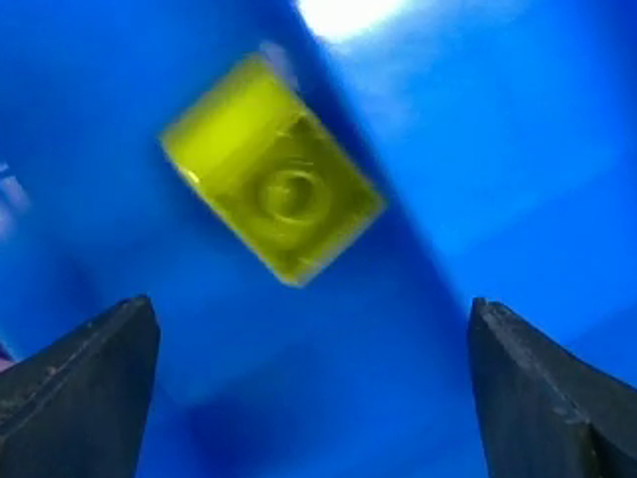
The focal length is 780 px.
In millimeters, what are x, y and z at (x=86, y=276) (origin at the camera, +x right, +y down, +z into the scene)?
(-60, 10, 203)

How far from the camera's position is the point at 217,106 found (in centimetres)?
18.2

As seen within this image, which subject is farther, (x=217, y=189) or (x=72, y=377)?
(x=217, y=189)

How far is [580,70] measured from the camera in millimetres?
206

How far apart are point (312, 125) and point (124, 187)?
53 mm

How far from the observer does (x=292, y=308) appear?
0.703 feet

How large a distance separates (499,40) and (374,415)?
0.362 ft

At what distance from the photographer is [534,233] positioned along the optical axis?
21.7 centimetres

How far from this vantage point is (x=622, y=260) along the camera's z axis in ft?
0.728

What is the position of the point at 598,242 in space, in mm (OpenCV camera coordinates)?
(80, 1, 220)

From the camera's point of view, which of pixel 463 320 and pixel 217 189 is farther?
pixel 463 320

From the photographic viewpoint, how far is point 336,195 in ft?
0.620

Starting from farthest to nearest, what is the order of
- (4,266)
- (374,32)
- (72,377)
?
(374,32), (4,266), (72,377)

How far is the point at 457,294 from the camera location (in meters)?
0.215

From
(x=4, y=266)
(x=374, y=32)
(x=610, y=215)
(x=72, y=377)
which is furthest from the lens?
(x=610, y=215)

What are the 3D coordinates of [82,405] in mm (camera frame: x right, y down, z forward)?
(-33, 23, 110)

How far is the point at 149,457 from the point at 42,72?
95 mm

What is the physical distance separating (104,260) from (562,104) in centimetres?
12.9

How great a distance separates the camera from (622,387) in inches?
3.83

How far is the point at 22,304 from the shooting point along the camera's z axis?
163 mm

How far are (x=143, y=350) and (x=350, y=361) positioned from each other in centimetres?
8.7

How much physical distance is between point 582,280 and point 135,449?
0.456ft
